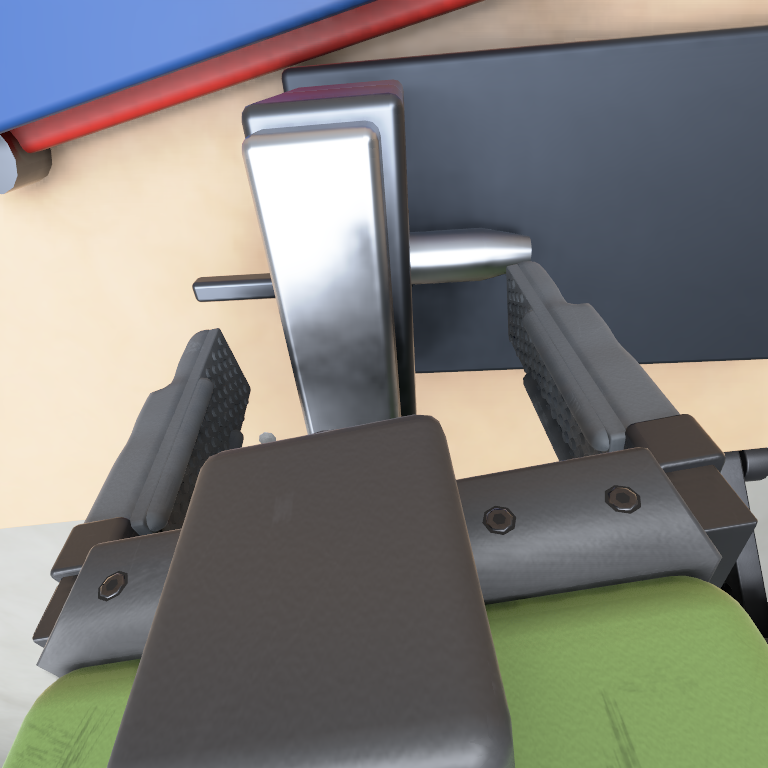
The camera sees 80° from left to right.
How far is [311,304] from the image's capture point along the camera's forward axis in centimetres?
10.9

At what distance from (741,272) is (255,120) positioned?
20.2cm

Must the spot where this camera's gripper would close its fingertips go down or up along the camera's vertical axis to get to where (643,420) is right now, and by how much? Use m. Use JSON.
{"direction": "down", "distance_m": 0.025}

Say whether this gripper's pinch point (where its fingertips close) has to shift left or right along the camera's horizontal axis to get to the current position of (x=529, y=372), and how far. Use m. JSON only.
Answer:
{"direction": "right", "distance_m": 0.049}

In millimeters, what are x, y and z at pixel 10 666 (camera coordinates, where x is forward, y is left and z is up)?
(2353, 1915, -1449)

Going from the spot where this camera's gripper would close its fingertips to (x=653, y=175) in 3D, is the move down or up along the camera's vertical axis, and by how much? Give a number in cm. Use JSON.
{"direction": "up", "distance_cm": 6.0}

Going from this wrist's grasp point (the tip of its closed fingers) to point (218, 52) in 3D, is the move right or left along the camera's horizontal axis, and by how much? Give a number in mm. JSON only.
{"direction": "left", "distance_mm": 46}

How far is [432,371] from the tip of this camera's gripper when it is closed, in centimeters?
7.7

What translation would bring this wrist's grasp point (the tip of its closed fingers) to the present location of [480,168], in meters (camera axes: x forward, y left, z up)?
(0.015, -0.042, 0.063)

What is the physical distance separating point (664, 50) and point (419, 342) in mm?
135

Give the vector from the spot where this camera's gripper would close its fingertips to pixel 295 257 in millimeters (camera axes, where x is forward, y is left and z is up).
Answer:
(-54, 14, 10)

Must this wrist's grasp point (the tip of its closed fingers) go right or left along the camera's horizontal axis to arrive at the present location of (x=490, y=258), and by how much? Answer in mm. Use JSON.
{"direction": "right", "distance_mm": 45}

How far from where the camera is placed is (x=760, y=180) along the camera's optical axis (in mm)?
172

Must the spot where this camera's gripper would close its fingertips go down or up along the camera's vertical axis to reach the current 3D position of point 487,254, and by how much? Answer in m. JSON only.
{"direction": "up", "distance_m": 0.030}

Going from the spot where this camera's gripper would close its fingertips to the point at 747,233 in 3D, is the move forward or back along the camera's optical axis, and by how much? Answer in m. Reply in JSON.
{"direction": "forward", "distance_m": 0.026}

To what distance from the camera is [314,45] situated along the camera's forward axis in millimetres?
157

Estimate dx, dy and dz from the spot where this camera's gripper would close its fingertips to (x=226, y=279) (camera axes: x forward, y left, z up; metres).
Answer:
(0.010, 0.052, 0.020)

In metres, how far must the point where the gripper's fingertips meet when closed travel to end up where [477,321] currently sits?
0.07

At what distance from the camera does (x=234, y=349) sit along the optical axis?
0.25m

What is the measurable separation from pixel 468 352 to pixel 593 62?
118 mm
